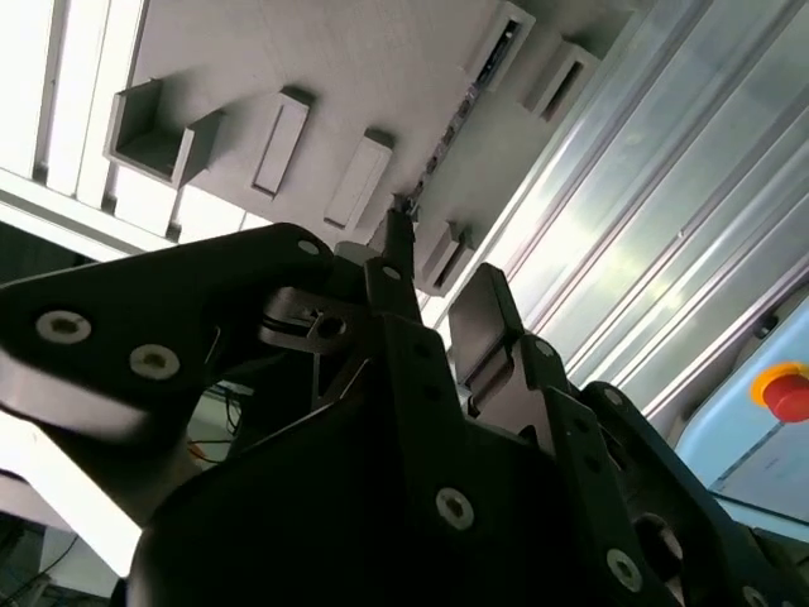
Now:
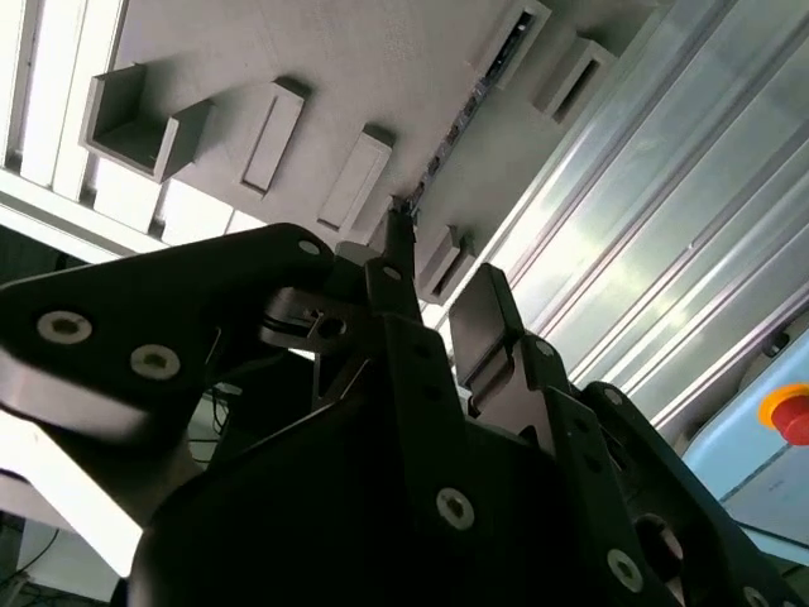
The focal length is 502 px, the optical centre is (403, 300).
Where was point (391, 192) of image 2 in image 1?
[392, 191]
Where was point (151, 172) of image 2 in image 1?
[169, 179]
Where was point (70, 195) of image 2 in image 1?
[92, 203]
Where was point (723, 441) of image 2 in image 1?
[718, 421]
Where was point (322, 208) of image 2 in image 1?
[328, 207]
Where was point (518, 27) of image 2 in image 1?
[506, 34]
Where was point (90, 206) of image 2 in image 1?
[111, 213]
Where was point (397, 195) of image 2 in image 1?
[398, 193]
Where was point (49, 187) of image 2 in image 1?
[73, 196]
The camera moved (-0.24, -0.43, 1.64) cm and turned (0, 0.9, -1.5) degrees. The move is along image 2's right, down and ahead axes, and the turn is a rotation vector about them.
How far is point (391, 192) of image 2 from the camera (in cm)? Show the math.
In image 1: (392, 191)
Lens distortion: small
Corrected for the turn = (392, 191) rotated by (0, -0.9, 1.5) degrees = (387, 191)
Shift in x = 387 - 391 = -4 px, too small to triangulate
Depth by eye ≈ 26.7 cm
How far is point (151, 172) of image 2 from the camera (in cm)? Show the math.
In image 1: (169, 179)
Lens distortion: small
Corrected for the turn = (169, 179) rotated by (0, -0.9, 1.5) degrees = (163, 172)
Shift in x = 163 - 151 = 12 px
Pixels from centre = 163 - 403 = -240 px
Depth = (focal length × move right - pixels from centre × move ahead) / shift = (502 × (-0.24) - (-240) × 1.64) / 12 = (-120.48 - (-393.6)) / 12 = 273.12 / 12 = 22.8 cm
